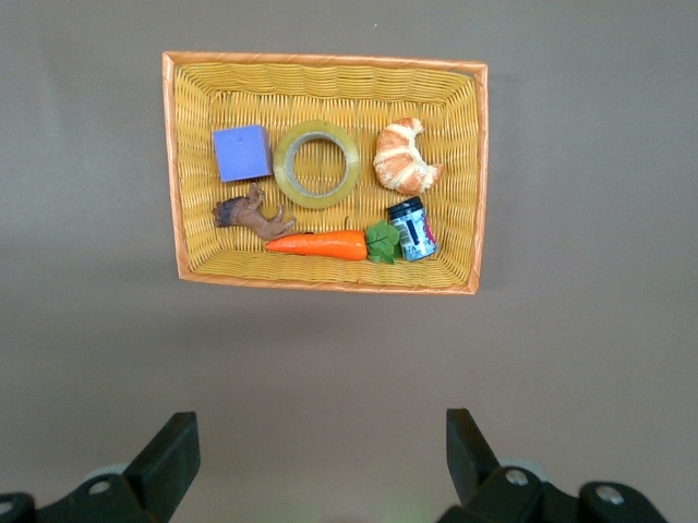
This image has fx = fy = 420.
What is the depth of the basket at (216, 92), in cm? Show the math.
Actual size ≈ 39.5 cm
Edge pixels: (169, 169), (485, 176)
Size in pixels = √((485 − 169)² + (176 − 169)²) = 316 px
Distance from the camera = focal length × actual size ÷ size in pixels = 420 × 39.5 ÷ 316 = 52.5 cm
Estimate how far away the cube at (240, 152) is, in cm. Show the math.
Actual size ≈ 6.4 cm
Edge pixels: (217, 156), (268, 149)
Size in pixels = √((268 − 217)² + (156 − 149)²) = 51 px
Distance from the camera = focal length × actual size ÷ size in pixels = 420 × 6.4 ÷ 51 = 52.7 cm
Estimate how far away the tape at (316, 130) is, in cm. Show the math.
Actual size ≈ 11.6 cm
Edge pixels: (317, 120), (317, 208)
Size in pixels = 208 − 120 = 88 px
Distance from the camera = focal length × actual size ÷ size in pixels = 420 × 11.6 ÷ 88 = 55.4 cm
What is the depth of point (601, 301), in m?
0.61
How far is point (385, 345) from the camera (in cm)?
62.7
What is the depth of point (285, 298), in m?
0.62
